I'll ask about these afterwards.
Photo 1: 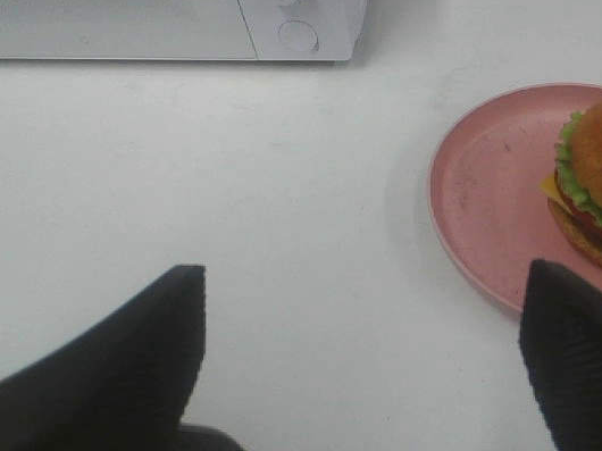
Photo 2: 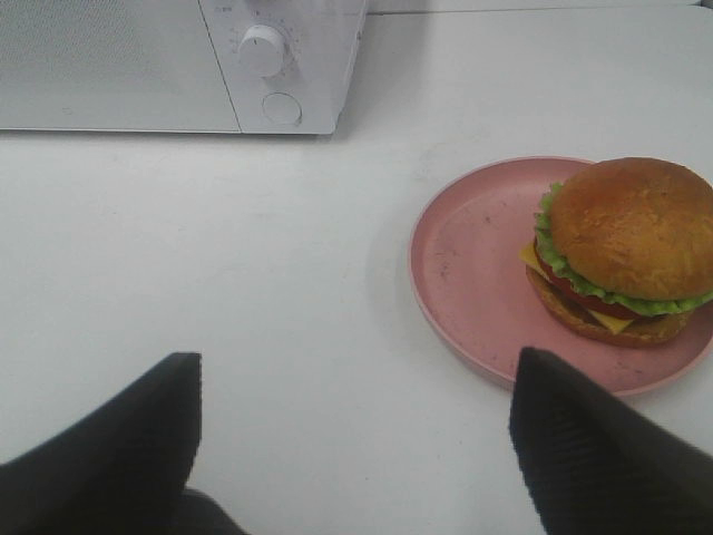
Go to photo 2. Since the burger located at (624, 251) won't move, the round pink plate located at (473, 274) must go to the right in the image to meet it.
